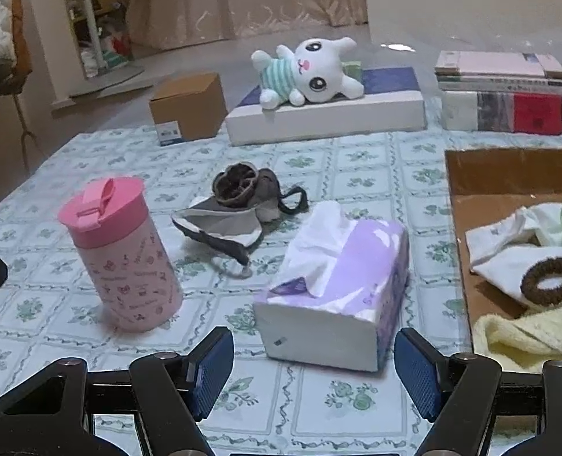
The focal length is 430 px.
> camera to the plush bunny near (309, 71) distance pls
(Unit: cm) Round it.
roughly 71 cm
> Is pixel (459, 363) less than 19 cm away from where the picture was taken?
yes
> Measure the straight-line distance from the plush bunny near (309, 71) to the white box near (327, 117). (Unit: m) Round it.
roughly 0.09 m
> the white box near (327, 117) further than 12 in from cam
yes
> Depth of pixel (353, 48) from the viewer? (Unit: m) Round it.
roughly 0.74 m
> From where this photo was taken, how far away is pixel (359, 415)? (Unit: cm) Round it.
roughly 29 cm
